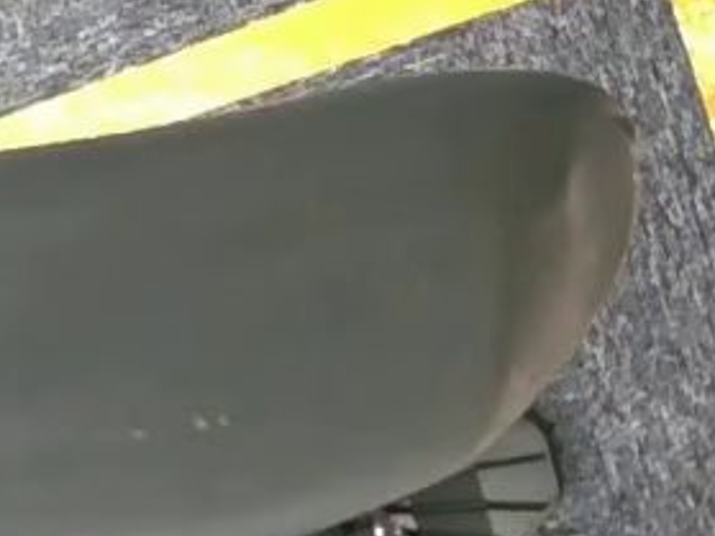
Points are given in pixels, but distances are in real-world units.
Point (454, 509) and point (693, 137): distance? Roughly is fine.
roughly 27 cm
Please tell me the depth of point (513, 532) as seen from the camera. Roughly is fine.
72 cm or so.
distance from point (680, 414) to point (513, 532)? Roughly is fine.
12 cm or so.
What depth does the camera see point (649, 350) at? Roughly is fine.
About 68 cm.
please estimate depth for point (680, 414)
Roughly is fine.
Approximately 68 cm.
